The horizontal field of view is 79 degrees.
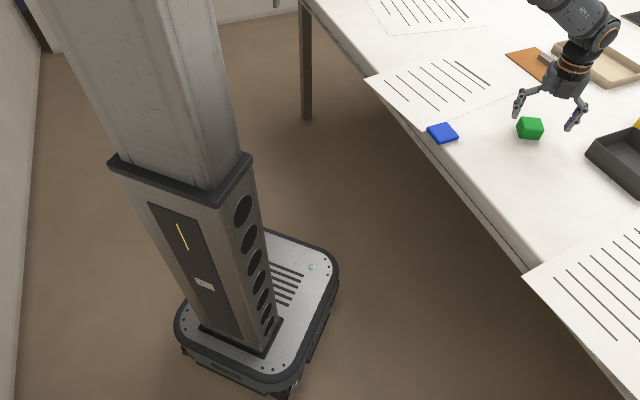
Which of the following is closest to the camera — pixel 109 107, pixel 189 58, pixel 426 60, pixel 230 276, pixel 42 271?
pixel 189 58

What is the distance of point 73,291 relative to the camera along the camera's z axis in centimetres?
147.5

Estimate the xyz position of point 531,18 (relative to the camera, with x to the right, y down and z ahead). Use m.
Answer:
(0.739, -0.634, 1.348)

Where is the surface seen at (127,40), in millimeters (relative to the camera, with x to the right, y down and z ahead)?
(-203, -168, 407)

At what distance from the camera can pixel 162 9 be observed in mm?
369

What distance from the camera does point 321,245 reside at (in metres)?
1.62

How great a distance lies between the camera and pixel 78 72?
484mm

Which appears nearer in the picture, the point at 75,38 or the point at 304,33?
the point at 75,38

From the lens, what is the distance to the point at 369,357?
52.62 inches

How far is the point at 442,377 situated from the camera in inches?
51.14

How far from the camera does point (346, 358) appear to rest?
52.50 inches

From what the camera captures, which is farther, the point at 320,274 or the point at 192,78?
the point at 320,274

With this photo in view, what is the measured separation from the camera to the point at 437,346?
1.36m

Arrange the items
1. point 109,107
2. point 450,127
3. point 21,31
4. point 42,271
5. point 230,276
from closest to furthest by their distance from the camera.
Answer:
1. point 109,107
2. point 230,276
3. point 450,127
4. point 42,271
5. point 21,31

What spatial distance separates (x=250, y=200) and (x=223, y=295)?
28.2 centimetres

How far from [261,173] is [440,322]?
1.03 m

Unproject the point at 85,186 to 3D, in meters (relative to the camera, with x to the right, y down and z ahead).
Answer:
(-1.097, -0.063, 1.805)

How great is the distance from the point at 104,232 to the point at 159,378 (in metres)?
0.70

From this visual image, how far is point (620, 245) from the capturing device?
759 mm

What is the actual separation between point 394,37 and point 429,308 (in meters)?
0.97

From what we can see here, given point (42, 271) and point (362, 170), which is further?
point (362, 170)

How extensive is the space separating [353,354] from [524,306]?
0.68 metres

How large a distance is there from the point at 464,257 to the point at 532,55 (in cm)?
79.6
